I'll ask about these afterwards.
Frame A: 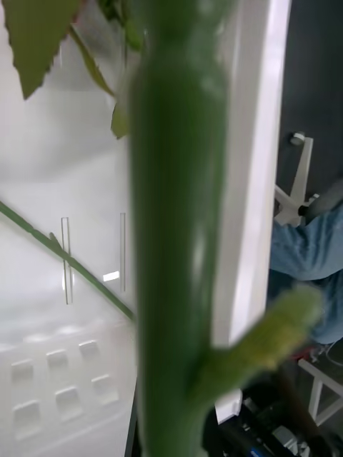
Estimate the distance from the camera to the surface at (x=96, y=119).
20.0 centimetres.
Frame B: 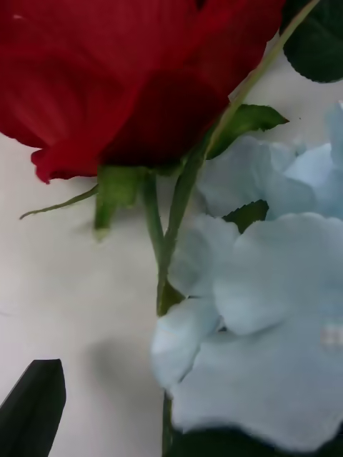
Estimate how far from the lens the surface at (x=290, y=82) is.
13.2 centimetres.
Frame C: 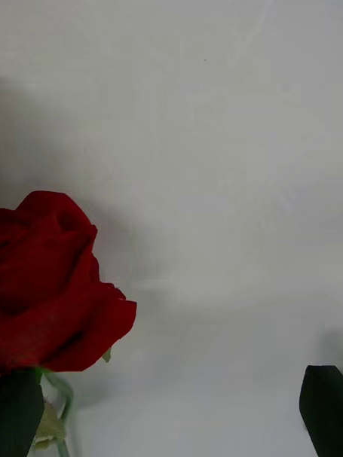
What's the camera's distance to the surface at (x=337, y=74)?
15.3 centimetres.
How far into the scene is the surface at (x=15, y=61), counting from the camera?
12.8 centimetres.
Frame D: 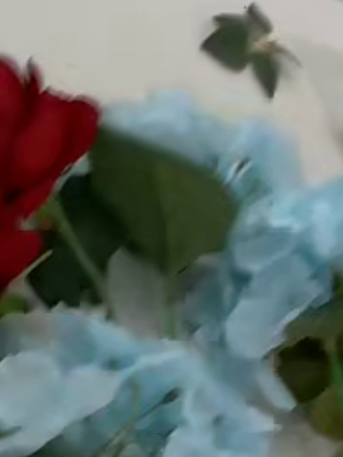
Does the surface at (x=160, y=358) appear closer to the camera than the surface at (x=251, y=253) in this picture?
Yes.
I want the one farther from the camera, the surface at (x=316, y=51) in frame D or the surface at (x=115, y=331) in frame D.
The surface at (x=316, y=51) in frame D.
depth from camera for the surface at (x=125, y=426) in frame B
13.2 centimetres.
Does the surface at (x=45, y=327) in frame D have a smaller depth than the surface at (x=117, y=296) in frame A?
No.
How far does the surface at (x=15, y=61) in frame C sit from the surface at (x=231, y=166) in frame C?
11.2 centimetres.
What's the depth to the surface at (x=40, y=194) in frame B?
12.5 centimetres.
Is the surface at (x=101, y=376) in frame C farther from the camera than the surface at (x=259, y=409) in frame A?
No.
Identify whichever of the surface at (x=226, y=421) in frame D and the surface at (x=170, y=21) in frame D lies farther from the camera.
The surface at (x=170, y=21) in frame D.
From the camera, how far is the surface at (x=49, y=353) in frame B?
12.8 centimetres.
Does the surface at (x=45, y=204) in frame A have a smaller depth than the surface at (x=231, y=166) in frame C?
No.
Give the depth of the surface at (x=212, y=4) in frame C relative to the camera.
13.4 centimetres.
